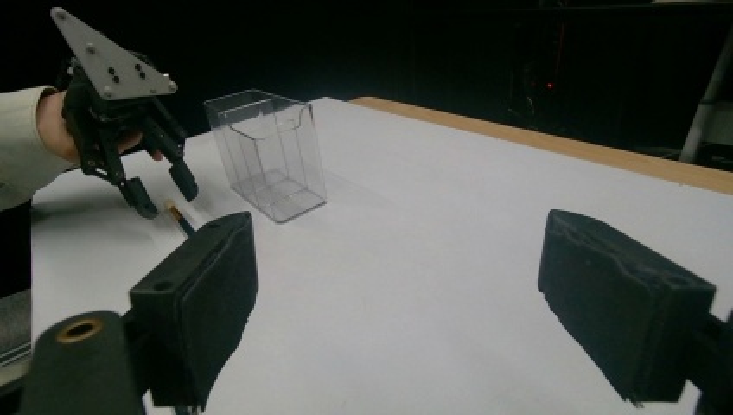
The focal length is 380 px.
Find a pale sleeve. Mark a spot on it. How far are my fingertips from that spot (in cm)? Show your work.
Where the fingertips would meet: pixel (395, 229), depth ≈ 11.2 cm
Pale sleeve: pixel (31, 166), depth ≈ 36.3 cm
Ahead = object depth - fingertip depth = 36.3 - 11.2 = 25.1 cm
Right of the fingertips ≈ -33.4 cm
Down from the fingertips ≈ -4.6 cm
Straight-line distance = √(ahead² + right² + down²) = √(25.1² + (-33.4)² + (-4.6)²) = 42.0 cm
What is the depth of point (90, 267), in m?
0.330
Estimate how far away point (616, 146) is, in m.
1.569
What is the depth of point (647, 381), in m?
0.067
